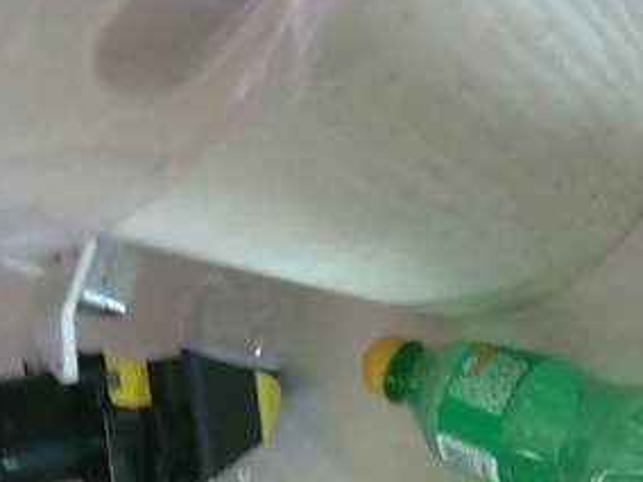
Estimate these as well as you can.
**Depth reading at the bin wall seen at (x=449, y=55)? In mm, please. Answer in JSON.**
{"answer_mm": 255}

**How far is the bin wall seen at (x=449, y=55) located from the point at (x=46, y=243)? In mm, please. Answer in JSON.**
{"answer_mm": 124}

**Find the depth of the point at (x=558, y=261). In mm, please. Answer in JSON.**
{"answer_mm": 382}

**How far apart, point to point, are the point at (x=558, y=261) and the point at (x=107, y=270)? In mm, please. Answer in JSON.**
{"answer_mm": 212}

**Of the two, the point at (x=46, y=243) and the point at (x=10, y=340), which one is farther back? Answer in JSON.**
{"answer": "point at (x=10, y=340)"}

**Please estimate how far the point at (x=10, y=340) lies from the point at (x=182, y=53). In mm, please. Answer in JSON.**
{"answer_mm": 549}

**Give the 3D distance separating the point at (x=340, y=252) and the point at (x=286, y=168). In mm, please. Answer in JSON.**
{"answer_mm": 69}

